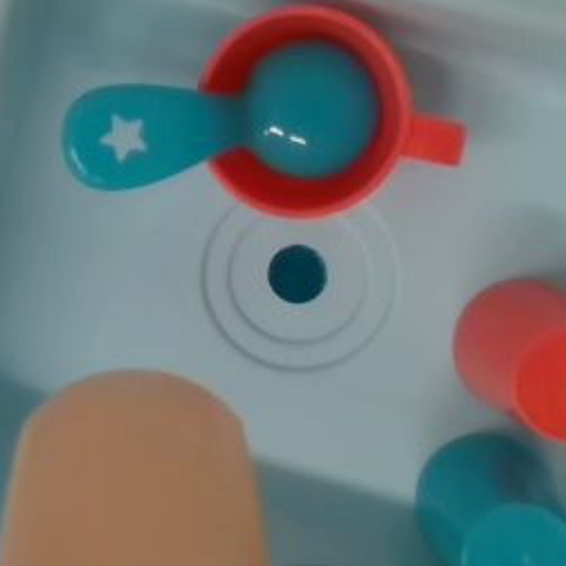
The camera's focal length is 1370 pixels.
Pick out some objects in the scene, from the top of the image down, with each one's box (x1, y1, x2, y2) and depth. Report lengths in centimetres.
- red cup: [198, 4, 467, 218]; 37.2 cm
- teal spoon: [63, 40, 380, 191]; 39.0 cm

